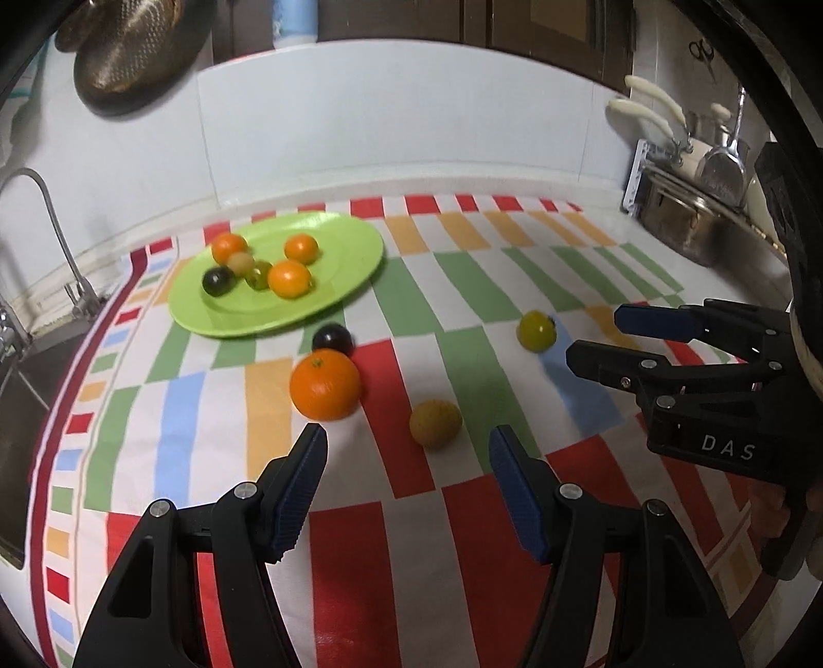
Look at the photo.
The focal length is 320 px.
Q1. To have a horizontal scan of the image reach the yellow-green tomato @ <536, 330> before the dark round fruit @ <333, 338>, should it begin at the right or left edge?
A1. right

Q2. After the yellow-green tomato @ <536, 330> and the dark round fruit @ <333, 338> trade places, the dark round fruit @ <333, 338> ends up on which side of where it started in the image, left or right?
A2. right

